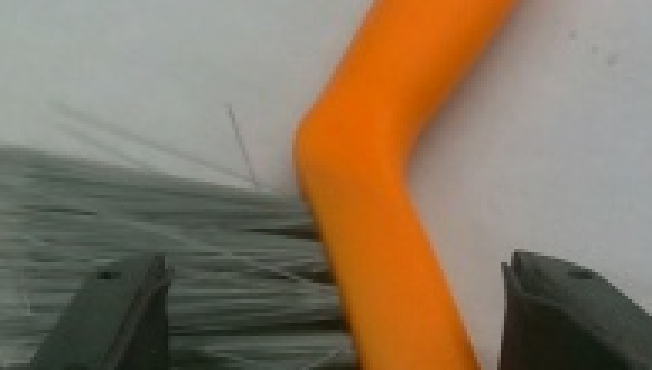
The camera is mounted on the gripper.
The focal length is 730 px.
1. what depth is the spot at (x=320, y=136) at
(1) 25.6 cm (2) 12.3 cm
2
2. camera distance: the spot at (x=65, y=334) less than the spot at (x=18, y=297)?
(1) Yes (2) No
1
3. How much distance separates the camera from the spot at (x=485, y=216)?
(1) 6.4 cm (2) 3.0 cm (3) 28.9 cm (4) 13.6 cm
4
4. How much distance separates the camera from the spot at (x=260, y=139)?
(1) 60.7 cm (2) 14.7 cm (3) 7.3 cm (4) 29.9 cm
2
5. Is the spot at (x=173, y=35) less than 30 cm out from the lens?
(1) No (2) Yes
2
